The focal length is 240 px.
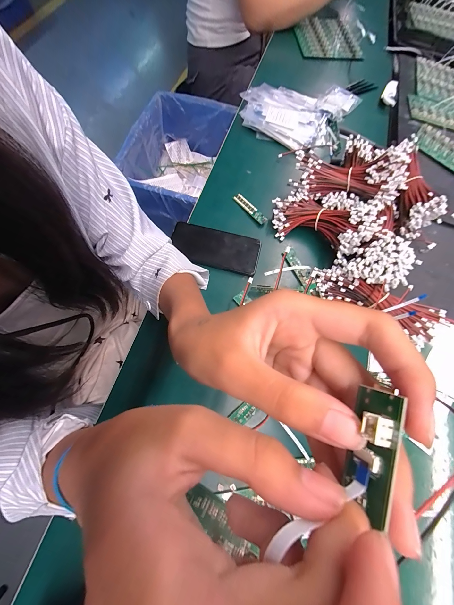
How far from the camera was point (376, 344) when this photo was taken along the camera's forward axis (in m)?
0.09

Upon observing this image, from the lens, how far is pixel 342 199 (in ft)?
1.32

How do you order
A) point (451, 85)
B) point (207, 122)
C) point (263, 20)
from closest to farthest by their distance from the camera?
point (451, 85)
point (263, 20)
point (207, 122)

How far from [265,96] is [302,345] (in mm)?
630

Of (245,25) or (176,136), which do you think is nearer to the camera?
(245,25)

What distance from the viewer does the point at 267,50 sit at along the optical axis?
0.64 meters

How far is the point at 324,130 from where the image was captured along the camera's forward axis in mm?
509

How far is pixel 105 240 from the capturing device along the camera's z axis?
0.876 ft

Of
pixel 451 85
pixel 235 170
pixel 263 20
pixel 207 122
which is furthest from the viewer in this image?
pixel 207 122

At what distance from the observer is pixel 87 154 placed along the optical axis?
22.3cm

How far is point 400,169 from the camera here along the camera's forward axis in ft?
1.24

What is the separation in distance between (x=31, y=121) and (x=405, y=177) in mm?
497

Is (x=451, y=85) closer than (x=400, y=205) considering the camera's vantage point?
No

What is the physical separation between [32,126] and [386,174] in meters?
0.46

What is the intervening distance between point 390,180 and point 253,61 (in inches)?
29.22

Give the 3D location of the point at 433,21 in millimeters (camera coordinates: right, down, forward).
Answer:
(576, -784, 660)

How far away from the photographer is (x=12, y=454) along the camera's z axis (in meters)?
0.21

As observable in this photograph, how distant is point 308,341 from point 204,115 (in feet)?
3.00

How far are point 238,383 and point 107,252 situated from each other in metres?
0.25

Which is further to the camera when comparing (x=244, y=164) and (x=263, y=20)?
(x=263, y=20)

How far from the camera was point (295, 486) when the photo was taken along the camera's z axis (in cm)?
7.2

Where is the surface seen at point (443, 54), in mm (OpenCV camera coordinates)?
(546, -623, 596)

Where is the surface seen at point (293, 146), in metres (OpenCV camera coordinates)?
(0.137, -0.323, 0.490)
